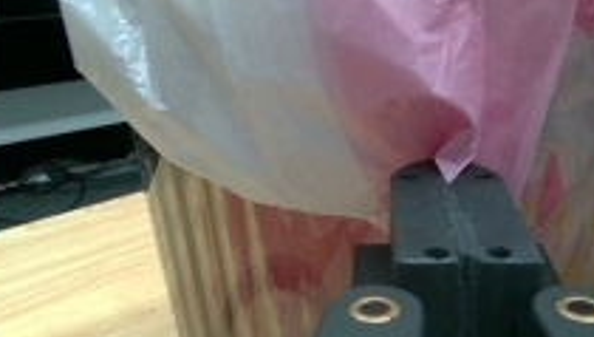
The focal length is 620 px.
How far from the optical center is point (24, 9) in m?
1.790

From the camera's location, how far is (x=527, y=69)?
0.107 metres

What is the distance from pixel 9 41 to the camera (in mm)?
1807

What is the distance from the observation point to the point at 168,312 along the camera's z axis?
418mm

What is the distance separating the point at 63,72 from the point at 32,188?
39.6 cm

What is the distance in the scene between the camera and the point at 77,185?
2.045 m

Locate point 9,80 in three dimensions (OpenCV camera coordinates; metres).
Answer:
(-0.794, -0.244, 1.842)

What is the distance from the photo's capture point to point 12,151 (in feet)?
6.643

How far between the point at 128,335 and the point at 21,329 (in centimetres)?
7.0

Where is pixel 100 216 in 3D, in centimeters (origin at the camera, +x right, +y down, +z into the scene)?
(-16.5, 4.1, 54.8)

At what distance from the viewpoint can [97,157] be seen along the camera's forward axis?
7.182ft

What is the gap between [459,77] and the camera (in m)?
0.104

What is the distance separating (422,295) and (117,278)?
412 mm

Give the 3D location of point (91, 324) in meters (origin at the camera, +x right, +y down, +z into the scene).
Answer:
(-0.129, 0.100, 0.411)

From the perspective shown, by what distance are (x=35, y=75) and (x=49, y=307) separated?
5.203ft

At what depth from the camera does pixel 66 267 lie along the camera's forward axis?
476 millimetres
